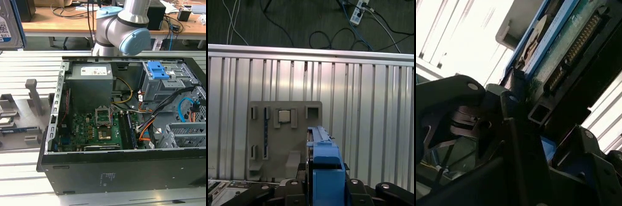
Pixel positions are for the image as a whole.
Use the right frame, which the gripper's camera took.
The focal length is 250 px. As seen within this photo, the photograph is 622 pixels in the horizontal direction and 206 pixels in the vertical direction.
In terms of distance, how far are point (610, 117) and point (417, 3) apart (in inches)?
18.32

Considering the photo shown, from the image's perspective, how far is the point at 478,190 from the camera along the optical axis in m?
0.069

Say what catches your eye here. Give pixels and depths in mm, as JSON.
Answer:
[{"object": "disk", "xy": [573, 49], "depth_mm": 113}]

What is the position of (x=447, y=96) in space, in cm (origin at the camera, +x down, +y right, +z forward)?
(-0.2, -2.8, 9.6)

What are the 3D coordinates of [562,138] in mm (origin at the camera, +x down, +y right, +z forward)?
(19, 23, 129)

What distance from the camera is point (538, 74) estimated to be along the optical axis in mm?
140

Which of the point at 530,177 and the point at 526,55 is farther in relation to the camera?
the point at 526,55

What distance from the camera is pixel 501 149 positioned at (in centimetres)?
9.1

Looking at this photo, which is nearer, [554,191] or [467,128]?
[554,191]

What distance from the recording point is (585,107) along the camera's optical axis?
0.398 ft

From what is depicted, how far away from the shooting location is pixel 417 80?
1.443 metres

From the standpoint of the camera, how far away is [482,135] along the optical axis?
0.111m

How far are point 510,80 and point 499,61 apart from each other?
1.156 ft

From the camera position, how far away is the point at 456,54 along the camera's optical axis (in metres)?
0.498

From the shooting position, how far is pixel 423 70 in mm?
517

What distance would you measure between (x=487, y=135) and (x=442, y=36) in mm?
421

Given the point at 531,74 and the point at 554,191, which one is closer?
the point at 554,191

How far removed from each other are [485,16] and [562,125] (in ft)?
1.263
